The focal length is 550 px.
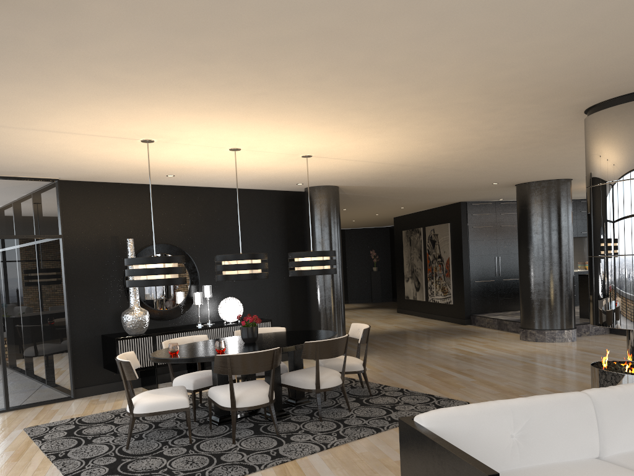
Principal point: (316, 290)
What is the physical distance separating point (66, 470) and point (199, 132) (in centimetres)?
299

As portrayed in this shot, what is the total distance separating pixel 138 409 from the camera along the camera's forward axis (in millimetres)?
4750

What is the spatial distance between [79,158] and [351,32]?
3.77 m

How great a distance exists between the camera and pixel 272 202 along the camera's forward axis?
863 centimetres

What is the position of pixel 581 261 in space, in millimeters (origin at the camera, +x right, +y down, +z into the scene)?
(6636, -716, 13703)

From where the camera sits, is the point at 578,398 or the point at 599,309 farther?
the point at 599,309

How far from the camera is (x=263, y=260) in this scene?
855cm

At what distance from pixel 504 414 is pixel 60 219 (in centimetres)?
590

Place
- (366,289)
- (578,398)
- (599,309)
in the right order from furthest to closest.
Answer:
(366,289), (599,309), (578,398)

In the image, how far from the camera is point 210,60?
3130mm

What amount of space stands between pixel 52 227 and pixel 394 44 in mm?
5215

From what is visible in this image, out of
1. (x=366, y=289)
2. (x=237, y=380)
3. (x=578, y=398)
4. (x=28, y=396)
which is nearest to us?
(x=578, y=398)

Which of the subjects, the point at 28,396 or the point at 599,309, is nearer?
the point at 599,309

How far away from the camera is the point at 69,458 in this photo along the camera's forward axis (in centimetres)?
459

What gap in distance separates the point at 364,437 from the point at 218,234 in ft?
14.2

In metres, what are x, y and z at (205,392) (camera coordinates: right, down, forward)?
(-1.39, 1.26, 6.81)

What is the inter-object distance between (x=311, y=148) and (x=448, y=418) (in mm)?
3744

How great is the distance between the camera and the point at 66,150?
5214 mm

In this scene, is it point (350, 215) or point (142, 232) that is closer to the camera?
point (142, 232)

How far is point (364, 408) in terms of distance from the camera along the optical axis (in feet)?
18.7

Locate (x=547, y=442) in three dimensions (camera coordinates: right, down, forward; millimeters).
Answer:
(1147, 759, 2726)

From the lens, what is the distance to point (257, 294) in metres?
8.49

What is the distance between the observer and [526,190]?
9.35 metres
